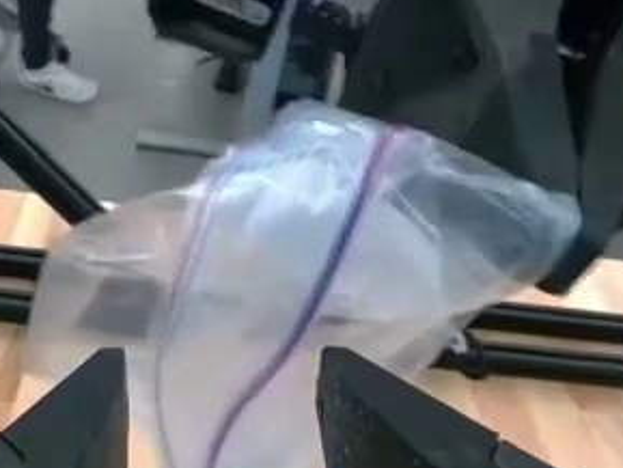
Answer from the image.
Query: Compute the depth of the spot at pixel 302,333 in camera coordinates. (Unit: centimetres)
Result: 10.8 cm
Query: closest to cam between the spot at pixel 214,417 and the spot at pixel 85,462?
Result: the spot at pixel 85,462
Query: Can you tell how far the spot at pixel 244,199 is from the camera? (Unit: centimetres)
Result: 10.0 cm
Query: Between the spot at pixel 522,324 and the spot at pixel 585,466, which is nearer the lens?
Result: the spot at pixel 585,466
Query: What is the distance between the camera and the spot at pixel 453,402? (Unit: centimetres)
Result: 57.2 cm
